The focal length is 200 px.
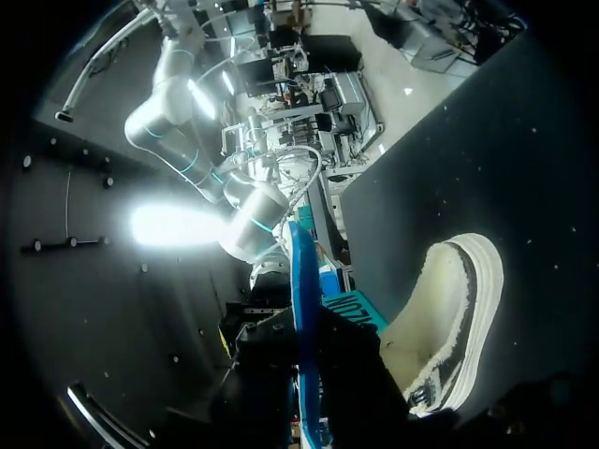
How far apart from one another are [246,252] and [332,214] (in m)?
0.91

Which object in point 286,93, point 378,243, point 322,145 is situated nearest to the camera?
point 378,243

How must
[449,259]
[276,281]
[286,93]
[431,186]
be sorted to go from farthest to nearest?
[286,93] → [276,281] → [431,186] → [449,259]

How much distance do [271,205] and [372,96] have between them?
165.5cm

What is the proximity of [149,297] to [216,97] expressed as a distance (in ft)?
12.34

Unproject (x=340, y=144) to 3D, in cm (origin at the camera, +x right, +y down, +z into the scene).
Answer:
(50.4, -125.9, 268.8)

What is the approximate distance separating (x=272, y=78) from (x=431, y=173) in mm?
2051

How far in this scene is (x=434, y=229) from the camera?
0.20 metres

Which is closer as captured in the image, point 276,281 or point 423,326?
point 423,326

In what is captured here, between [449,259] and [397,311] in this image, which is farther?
[397,311]

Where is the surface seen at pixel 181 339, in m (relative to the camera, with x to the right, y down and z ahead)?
(-1.492, 1.304, 1.742)

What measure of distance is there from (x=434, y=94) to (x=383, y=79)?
2.058 ft

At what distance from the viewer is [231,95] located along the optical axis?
139.65 inches

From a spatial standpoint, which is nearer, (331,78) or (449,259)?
(449,259)

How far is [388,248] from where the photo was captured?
356 millimetres

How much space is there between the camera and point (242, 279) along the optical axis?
3.78m

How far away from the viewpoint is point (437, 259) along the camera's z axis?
0.442 feet

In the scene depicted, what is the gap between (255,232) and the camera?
1.279ft

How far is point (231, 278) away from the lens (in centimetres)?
335.6

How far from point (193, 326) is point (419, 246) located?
2712 millimetres

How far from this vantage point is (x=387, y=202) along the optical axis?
330 mm

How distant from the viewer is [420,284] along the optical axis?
15.2 centimetres

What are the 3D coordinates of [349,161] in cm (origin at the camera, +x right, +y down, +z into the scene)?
(55.5, -87.5, 237.0)
